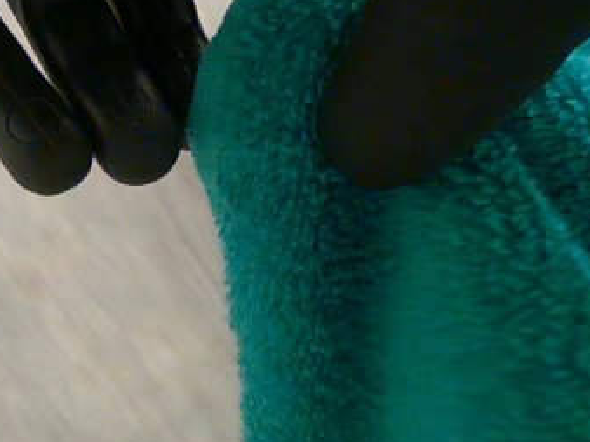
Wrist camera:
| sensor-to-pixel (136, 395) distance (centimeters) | 54.5 |
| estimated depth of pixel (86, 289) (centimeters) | 54.2 |
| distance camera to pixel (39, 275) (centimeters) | 53.2 |
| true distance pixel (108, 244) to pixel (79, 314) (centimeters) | 6.1 |
